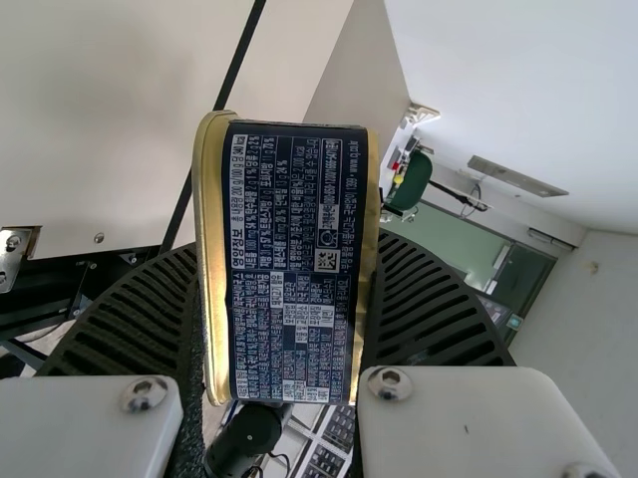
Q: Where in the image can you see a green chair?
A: 409,181
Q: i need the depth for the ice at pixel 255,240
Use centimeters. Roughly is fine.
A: No ice in this image
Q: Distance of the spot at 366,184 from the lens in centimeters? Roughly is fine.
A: 10
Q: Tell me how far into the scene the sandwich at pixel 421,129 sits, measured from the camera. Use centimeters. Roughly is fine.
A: No sandwich in this image
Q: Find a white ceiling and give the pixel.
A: 498,81
